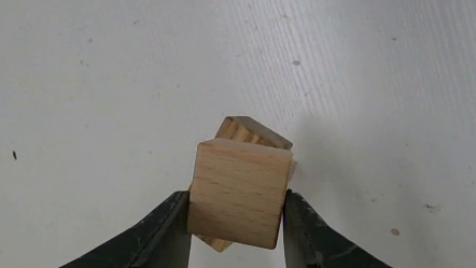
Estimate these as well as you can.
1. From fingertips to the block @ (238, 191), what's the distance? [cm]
1.8 centimeters in a straight line.
